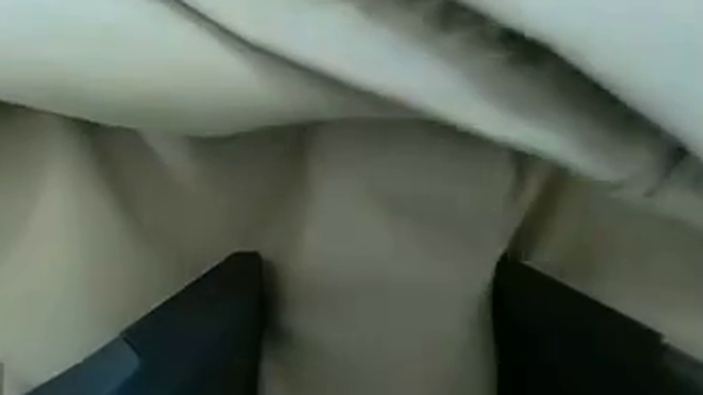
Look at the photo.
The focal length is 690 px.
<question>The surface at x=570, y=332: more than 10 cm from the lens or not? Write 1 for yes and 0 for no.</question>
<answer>0</answer>
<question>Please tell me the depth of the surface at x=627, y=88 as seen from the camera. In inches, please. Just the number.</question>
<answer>2.8</answer>
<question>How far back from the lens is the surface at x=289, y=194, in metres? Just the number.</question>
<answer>0.096</answer>
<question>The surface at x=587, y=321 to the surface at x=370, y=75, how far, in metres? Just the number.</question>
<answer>0.037</answer>
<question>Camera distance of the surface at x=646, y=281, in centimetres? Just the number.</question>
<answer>9.7</answer>
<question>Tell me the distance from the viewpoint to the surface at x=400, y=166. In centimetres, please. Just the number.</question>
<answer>9.0</answer>
